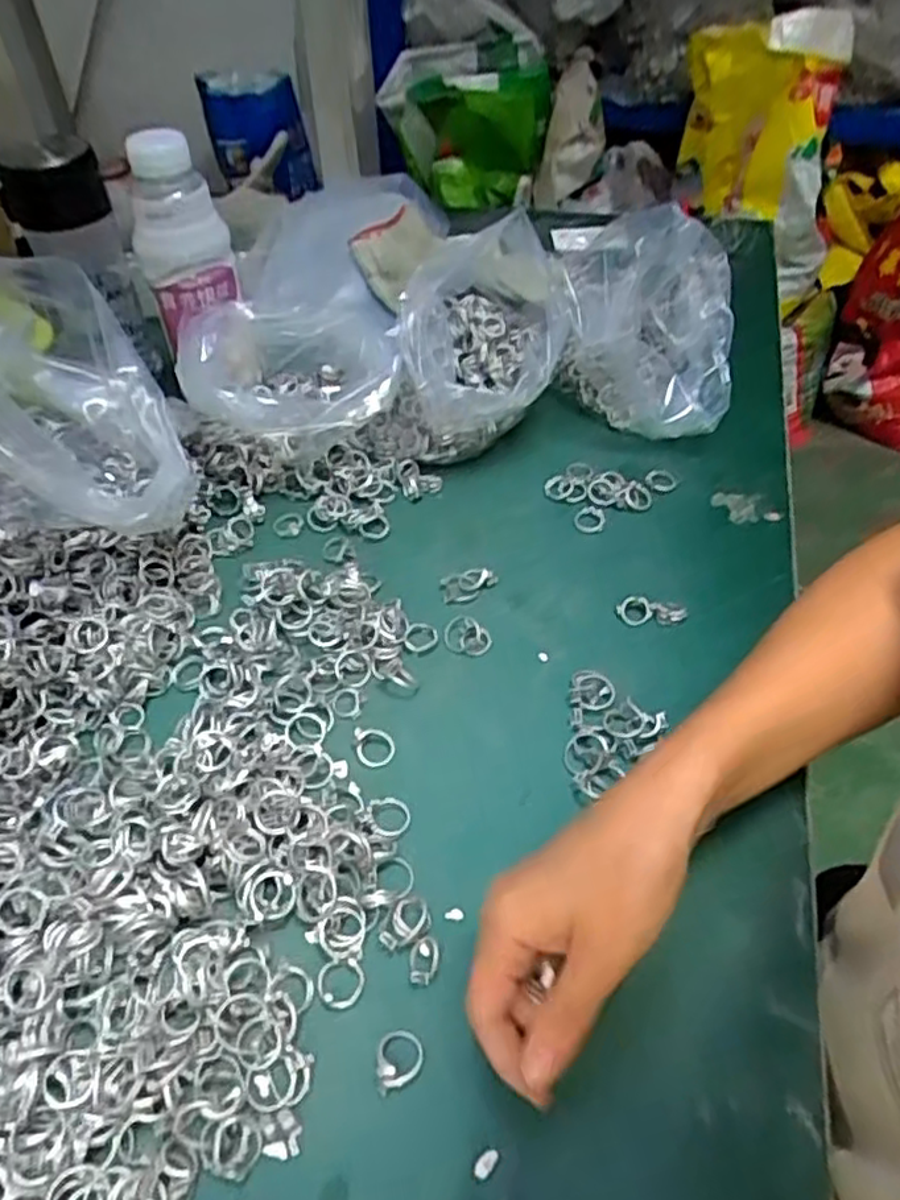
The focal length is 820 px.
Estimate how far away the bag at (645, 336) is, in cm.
61.2
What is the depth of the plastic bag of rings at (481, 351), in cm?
61.9
